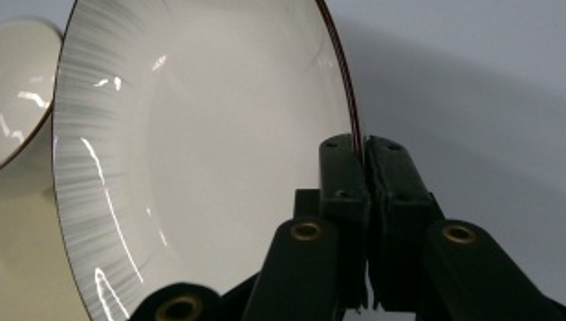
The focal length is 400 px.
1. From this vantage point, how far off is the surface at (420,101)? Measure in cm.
22.3
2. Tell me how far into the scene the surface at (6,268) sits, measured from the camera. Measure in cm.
28.0
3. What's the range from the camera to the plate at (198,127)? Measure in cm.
18.3
